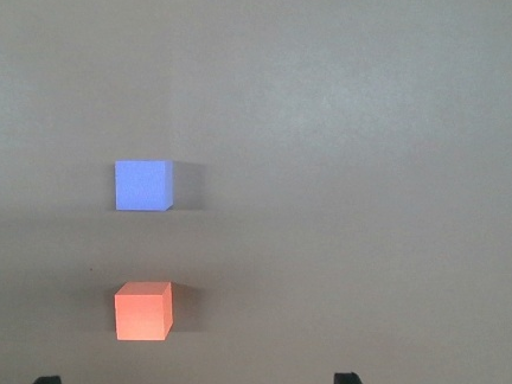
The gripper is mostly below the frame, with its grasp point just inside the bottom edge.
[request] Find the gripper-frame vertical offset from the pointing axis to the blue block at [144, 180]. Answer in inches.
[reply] up: 2
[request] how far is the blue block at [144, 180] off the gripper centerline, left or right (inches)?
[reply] left: 3
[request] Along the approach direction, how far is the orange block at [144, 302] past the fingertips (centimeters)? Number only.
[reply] 41
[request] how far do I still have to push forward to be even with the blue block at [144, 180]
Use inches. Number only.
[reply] 16
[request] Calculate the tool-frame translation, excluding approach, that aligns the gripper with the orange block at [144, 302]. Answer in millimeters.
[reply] left: 93 and down: 98
